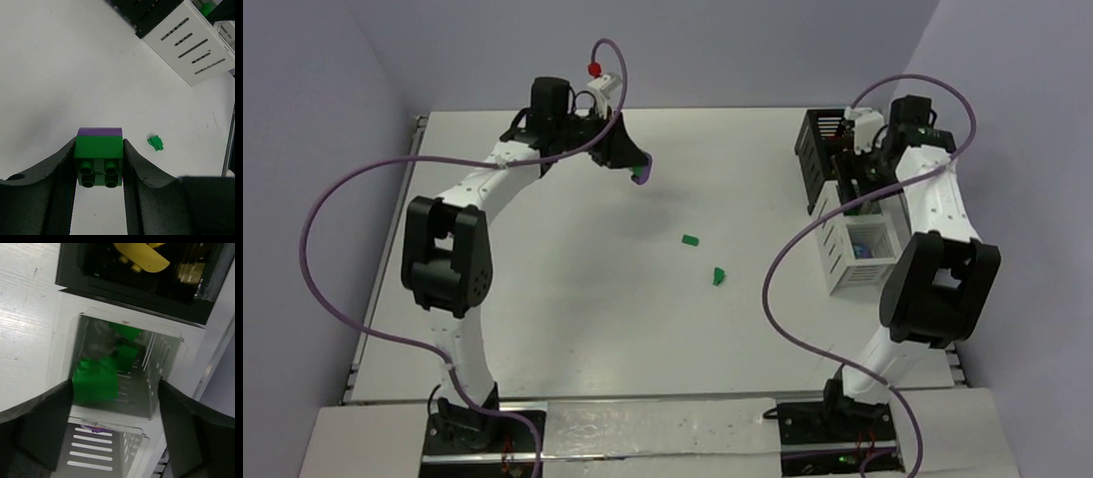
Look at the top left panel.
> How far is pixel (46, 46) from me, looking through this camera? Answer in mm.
335
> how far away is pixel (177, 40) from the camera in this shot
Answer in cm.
44.1
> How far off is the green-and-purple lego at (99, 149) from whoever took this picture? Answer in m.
0.130
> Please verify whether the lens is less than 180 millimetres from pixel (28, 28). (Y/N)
N
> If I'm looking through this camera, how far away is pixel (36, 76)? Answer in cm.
31.1
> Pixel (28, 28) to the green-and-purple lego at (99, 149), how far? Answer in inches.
11.8
